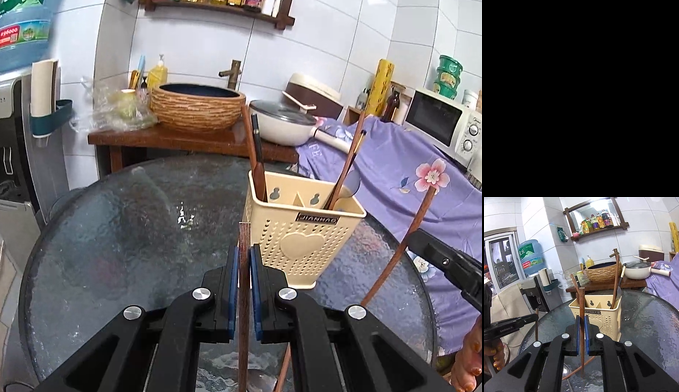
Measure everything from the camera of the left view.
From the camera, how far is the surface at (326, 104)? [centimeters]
94.5 centimeters

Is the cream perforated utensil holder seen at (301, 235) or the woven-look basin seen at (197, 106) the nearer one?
The cream perforated utensil holder

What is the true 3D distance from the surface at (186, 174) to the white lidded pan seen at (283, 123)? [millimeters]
412 millimeters

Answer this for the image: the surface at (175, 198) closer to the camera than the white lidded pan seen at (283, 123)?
Yes

